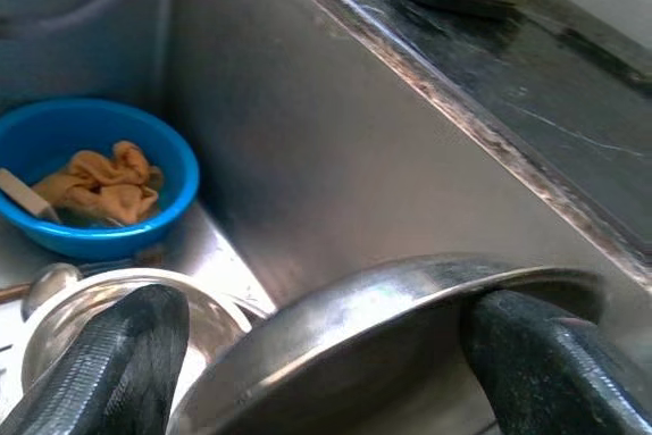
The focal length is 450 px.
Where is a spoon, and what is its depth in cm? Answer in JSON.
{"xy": [44, 285], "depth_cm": 32.8}
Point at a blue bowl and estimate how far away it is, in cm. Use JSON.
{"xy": [84, 240], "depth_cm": 32.5}
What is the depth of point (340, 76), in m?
0.260
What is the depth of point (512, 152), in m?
0.202
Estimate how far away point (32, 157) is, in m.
0.378
